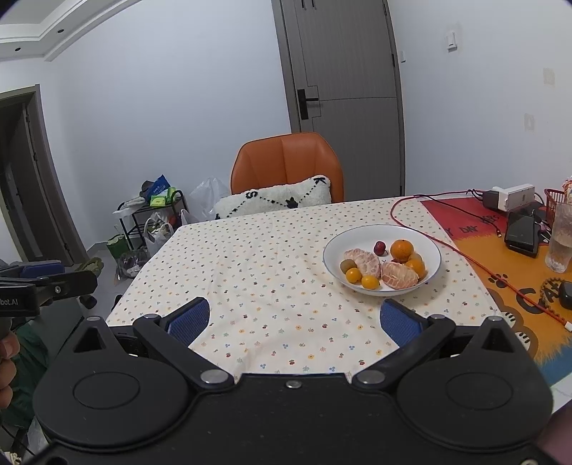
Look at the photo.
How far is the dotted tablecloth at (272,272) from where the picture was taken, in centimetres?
Estimated at 50 centimetres.
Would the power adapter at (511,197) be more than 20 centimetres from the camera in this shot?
yep
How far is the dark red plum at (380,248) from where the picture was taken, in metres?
Depth: 0.48 metres.
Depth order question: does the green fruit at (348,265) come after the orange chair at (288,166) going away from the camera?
nope
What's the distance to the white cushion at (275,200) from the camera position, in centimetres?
Depth: 105 centimetres.
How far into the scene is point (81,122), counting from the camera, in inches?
Its depth is about 72 inches.
